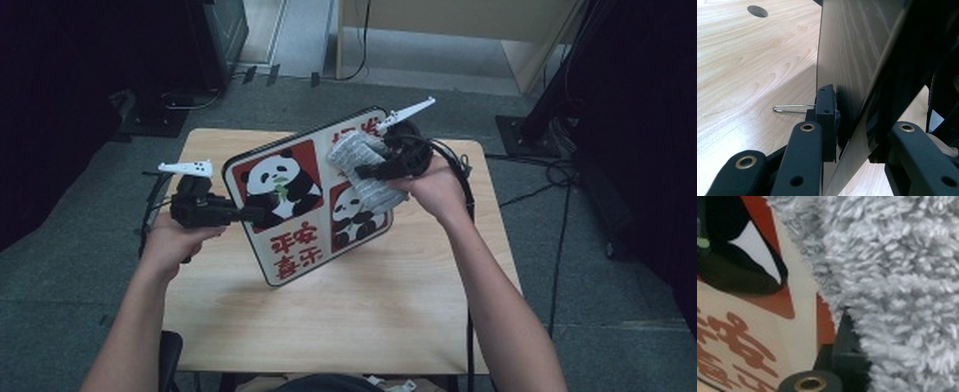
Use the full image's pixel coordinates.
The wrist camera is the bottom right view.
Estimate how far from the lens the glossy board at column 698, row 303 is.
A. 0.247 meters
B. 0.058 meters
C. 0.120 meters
A.

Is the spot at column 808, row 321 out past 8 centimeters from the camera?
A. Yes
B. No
A.

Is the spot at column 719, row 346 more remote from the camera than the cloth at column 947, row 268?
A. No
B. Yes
B.

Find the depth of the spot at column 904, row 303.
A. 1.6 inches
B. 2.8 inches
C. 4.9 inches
B.

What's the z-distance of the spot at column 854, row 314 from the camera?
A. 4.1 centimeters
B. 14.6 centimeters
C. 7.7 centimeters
C.

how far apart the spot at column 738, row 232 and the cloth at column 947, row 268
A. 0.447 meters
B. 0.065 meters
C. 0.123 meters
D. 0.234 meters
C.

